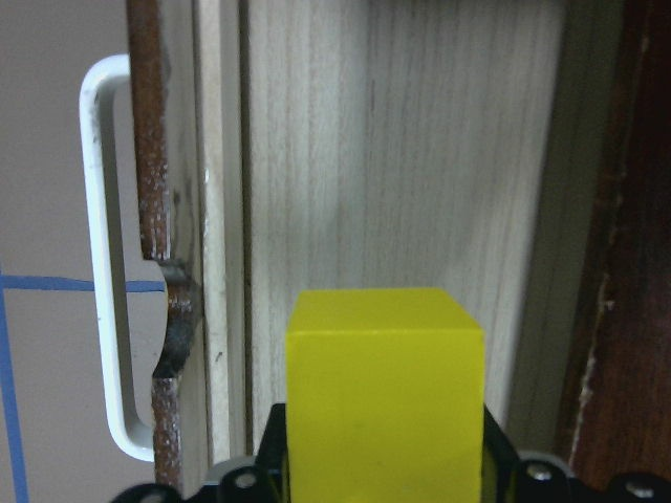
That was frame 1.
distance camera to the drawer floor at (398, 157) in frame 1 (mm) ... 215
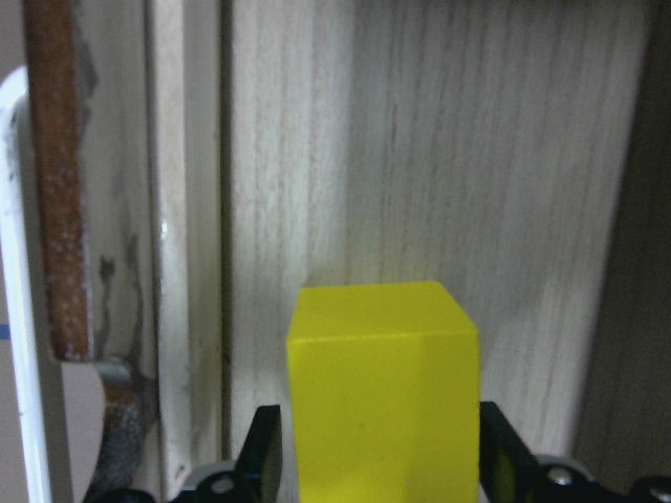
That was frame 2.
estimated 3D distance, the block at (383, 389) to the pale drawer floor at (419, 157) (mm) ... 78
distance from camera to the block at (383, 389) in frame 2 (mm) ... 125
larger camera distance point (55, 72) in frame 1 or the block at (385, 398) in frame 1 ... point (55, 72) in frame 1
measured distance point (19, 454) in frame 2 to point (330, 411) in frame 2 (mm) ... 291
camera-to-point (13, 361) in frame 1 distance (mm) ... 360
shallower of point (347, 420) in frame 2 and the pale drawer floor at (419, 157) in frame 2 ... point (347, 420) in frame 2
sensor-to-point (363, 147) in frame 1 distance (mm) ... 214
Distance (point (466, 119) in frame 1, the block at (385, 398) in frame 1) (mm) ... 133
